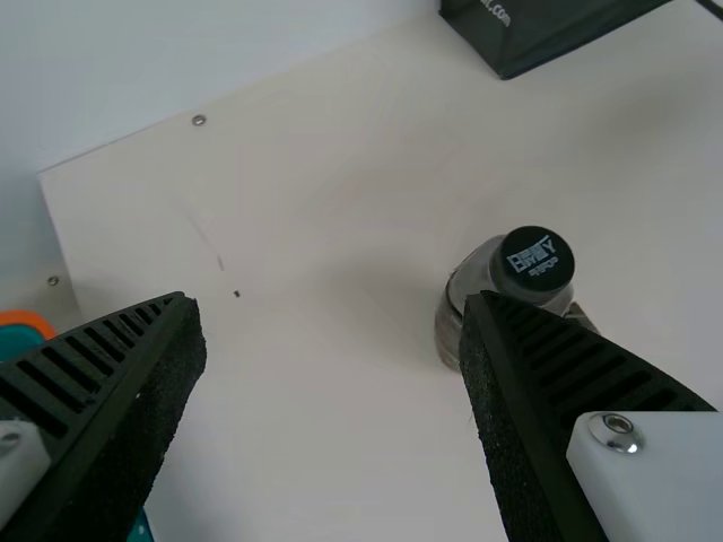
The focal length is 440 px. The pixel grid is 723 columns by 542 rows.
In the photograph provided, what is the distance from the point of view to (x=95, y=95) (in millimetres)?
410

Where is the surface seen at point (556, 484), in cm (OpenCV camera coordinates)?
(2.9, 3.2, 6.4)

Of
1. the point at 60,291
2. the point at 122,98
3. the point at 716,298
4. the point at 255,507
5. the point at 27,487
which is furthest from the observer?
the point at 60,291

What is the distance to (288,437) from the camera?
345mm

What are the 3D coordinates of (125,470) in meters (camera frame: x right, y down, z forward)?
(-0.042, 0.037, 0.078)

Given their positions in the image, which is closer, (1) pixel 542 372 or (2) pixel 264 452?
(1) pixel 542 372

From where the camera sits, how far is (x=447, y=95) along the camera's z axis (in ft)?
1.576

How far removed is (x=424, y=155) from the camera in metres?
0.450

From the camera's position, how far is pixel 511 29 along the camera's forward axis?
44.8 centimetres

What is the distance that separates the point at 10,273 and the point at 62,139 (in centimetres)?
21.7

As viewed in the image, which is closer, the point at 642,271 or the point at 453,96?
the point at 642,271

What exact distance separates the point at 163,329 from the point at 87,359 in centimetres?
1.6

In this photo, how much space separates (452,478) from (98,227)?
0.388 metres

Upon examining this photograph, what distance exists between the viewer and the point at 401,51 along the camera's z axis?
1.664 ft

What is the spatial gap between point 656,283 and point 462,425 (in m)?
0.220

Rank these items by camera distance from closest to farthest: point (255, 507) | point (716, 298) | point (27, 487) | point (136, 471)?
point (27, 487)
point (136, 471)
point (255, 507)
point (716, 298)

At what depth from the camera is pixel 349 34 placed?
1.642 ft

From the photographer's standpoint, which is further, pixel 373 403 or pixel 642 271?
pixel 642 271

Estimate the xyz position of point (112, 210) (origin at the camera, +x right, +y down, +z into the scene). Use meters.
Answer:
(-0.243, -0.052, 0.428)

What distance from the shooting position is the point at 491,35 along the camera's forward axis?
1.551 ft

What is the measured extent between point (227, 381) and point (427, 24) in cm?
45.7

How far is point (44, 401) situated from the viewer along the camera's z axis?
0.250 ft

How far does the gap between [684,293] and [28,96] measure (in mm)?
603
